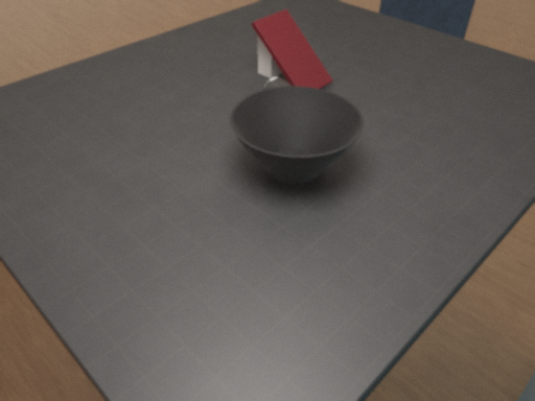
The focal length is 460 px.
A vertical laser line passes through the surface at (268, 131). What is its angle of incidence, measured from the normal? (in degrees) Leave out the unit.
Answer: 56
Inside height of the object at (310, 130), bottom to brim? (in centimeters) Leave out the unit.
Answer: 9.4
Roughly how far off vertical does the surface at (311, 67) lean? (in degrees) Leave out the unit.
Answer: 50
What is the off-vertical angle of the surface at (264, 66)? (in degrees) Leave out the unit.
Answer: 0
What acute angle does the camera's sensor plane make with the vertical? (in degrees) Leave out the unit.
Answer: 42
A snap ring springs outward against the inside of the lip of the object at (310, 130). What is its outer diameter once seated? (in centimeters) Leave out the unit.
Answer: 20.8
